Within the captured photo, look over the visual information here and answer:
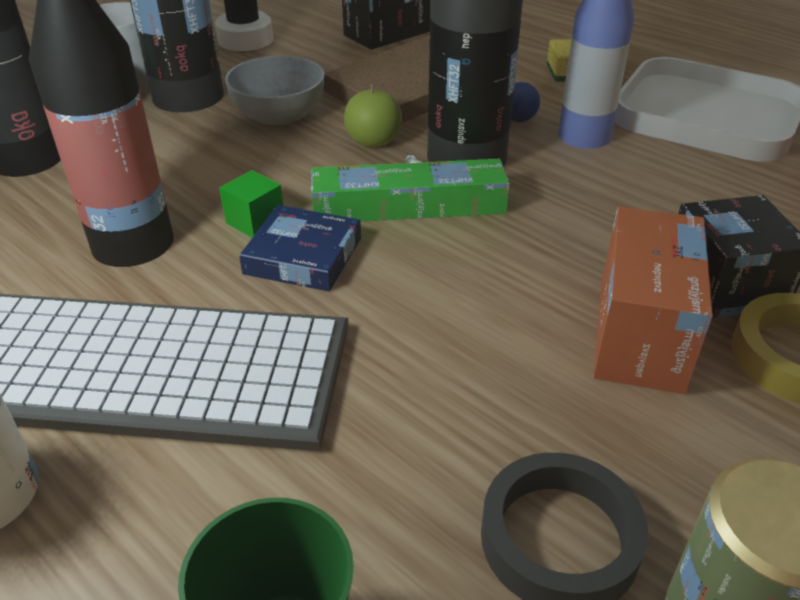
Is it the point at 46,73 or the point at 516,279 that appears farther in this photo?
the point at 516,279

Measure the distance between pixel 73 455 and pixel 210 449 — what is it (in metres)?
0.095

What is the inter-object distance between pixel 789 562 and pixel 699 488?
0.165 metres

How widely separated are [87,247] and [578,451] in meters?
0.483

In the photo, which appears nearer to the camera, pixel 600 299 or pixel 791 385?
pixel 791 385

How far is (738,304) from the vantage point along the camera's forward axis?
25.33 inches

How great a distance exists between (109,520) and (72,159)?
30.2 cm

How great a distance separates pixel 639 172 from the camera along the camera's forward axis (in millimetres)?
828

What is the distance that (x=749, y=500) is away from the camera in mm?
383

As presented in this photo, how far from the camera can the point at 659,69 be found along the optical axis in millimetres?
1003

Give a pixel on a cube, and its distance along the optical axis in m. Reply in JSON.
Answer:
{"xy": [250, 201], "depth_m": 0.713}

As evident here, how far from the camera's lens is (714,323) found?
0.646 metres

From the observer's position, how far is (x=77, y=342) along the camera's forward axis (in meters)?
0.605

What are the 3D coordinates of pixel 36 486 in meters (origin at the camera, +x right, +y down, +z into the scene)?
(-0.241, 0.124, 0.514)

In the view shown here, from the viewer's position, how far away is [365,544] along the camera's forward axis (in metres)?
0.489

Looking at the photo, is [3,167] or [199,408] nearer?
[199,408]

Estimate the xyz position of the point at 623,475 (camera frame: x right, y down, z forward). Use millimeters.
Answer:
(152, 120, 528)

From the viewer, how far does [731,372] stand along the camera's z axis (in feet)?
1.976
